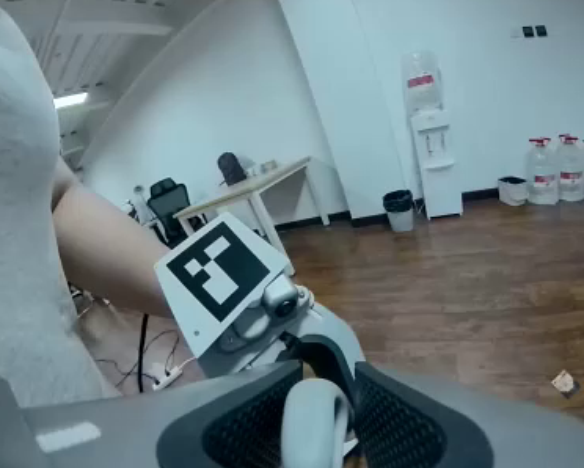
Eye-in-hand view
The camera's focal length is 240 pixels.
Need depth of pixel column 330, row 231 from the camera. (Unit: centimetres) Roughly 234.5 cm from the viewpoint.
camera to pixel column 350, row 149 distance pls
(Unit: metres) Somewhere near 1.900 m.
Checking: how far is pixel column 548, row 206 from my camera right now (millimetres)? It's 1219 mm away.
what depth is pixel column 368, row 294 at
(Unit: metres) It's roughly 1.341 m from the lens.
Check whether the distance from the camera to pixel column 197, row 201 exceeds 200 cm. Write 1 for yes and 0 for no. 1
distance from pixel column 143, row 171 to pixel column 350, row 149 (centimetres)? The distance is about 299.2 cm.
